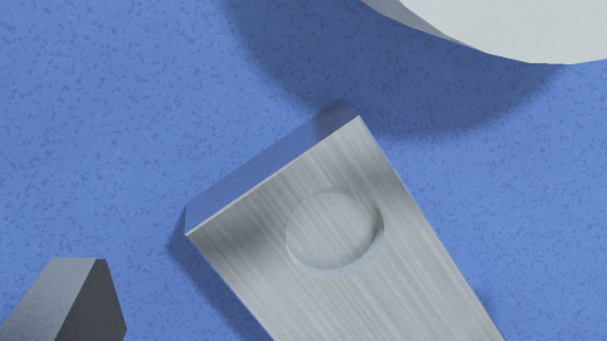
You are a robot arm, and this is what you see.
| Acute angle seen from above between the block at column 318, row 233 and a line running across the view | 56 deg |
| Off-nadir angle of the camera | 20 deg |
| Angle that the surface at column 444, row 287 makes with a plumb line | 90 deg |
